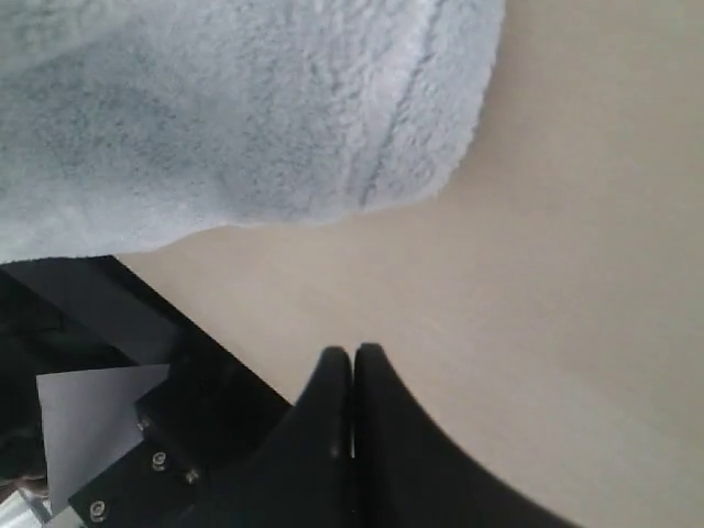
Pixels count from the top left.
The towel at (252, 110), left or right of the fingertips, and how much (inches)? Roughly is fine.
=> 1 inch to the left
Vertically, in the gripper's view, how far is the towel at (252, 110) from the jaws' center line (inches)? Roughly is fine.
=> 2 inches up
what is distance of the towel at (252, 110) to the camera
Use inches. Roughly is fine.
=> about 5 inches
